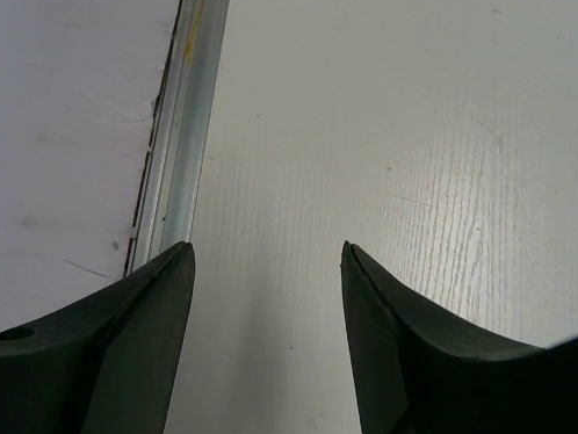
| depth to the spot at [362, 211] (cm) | 31.5 |
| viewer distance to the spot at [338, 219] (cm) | 31.6 |
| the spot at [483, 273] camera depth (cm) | 30.1 |
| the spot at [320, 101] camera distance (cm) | 33.1 |
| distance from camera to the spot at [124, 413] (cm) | 8.9 |
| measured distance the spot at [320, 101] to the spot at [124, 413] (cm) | 27.7 |
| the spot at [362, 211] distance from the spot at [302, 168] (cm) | 5.2 |
